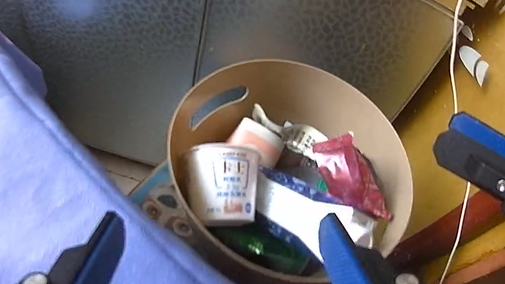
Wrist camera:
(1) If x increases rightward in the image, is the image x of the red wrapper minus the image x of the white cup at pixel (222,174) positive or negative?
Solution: Positive.
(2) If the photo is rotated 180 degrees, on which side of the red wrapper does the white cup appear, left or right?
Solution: Right.
